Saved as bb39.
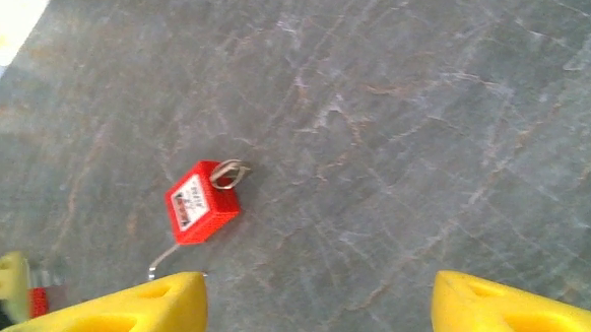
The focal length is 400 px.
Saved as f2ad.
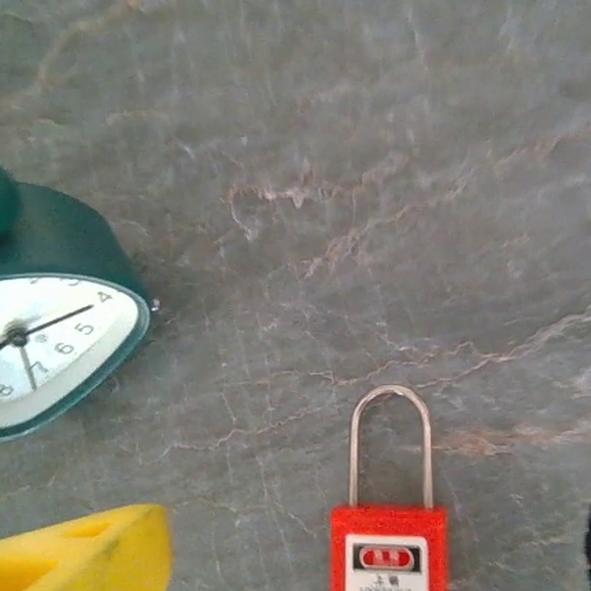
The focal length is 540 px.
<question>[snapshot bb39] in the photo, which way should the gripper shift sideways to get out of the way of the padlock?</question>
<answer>right</answer>
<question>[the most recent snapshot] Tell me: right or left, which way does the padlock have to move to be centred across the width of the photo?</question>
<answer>left</answer>
